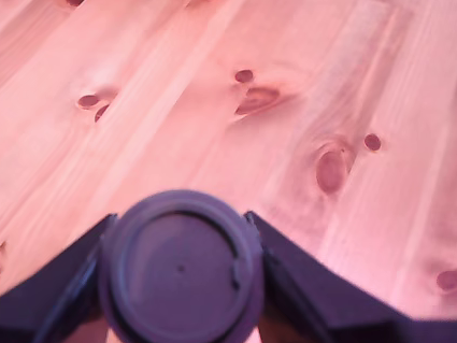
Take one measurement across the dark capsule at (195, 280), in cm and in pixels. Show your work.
Physical span ≈ 3.2 cm
Edges: (99, 280), (260, 280)
Span in pixels = 260 - 99 = 161 px
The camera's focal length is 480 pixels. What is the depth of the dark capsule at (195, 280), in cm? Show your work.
Depth = focal length * physical span / span in pixels = 480 * 3.2 / 161 = 9.5 cm
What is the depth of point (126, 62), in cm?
41.1
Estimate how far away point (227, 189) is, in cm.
33.6
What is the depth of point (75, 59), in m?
0.42
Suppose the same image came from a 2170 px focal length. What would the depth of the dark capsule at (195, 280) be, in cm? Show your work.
Depth = focal length * physical span / span in pixels = 2170 * 3.2 / 161 = 43.1 cm
